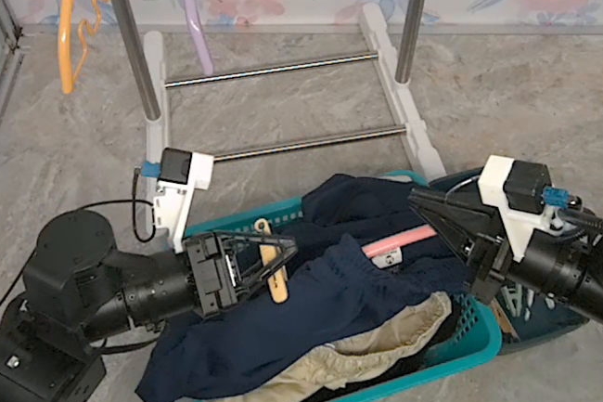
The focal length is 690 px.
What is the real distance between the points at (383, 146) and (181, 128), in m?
0.321
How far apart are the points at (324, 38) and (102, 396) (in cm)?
66.8
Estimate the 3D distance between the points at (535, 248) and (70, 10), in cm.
47.3
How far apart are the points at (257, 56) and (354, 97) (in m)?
0.187
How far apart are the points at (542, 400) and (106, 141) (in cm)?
71.3
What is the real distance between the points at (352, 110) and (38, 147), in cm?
49.8
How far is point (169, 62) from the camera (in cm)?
118.0
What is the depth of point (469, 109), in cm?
113.0
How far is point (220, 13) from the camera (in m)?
1.246
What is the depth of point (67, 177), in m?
1.045
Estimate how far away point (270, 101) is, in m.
1.140
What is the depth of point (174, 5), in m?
1.235
